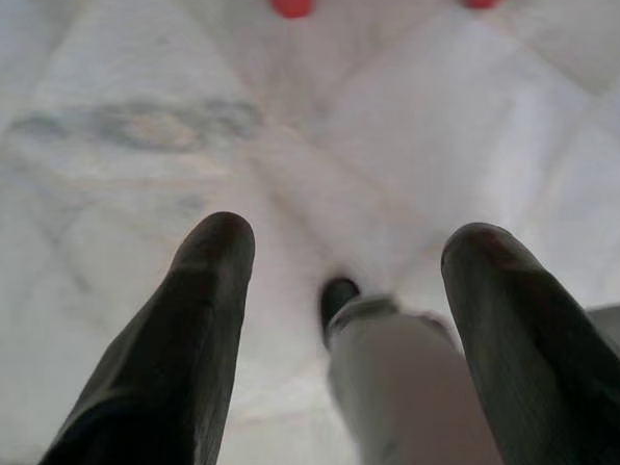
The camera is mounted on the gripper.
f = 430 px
Query: What is the distance between the camera and point x=60, y=139?
Result: 25.0 inches
Query: Looking at this photo, is point x=230, y=254 or point x=343, y=100 farther from where the picture was taken?
Result: point x=343, y=100
Query: Could you tell me how far apart point x=173, y=233 and point x=284, y=439 really are?
Result: 14.1 inches
Query: What's the distance to point x=284, y=439 from the camera position?
Result: 25.5 inches
